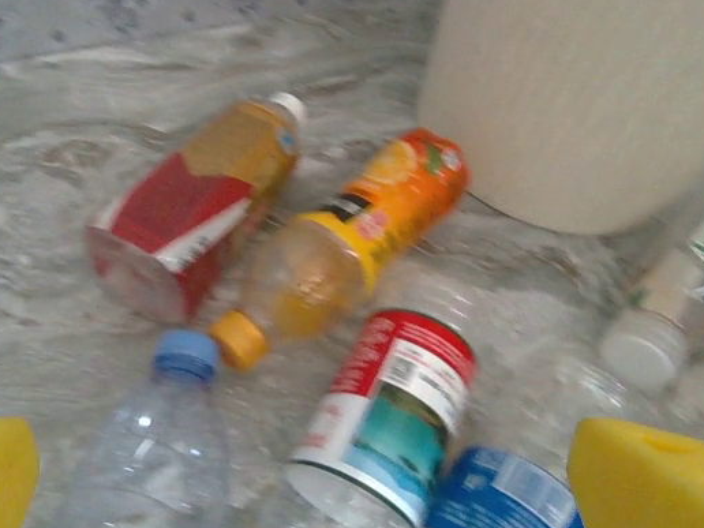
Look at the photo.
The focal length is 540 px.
1. To drag a selection box from the center of the blue-labelled bottle at (498, 513) to the center of the blue cap at (187, 354) in top-origin pixel coordinates, would the y displacement be negative or positive?
negative
2. Suppose the blue-labelled bottle at (498, 513) gets carried past the blue cap at (187, 354) to its far side. Would it go left or right across the image?
left
3. Sorting detections by x ascending, would the blue cap at (187, 354) come before or after an object sitting exactly at the image centre?
before
4. Scanning the photo from left to right, which object comes up first: the blue-labelled bottle at (498, 513) or the orange bottle at (355, 227)?
the orange bottle
5. With y pointing up, when moving the mouse from the orange bottle at (355, 227) to the blue-labelled bottle at (498, 513), is the vertical offset negative or positive?
negative
